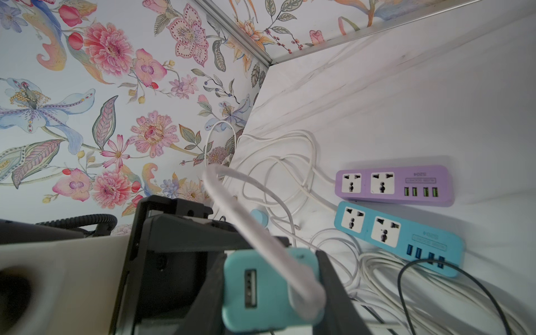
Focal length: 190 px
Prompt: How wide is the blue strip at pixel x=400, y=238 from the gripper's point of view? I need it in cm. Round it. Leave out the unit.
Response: 5

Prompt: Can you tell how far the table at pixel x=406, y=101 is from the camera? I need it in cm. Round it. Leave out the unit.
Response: 34

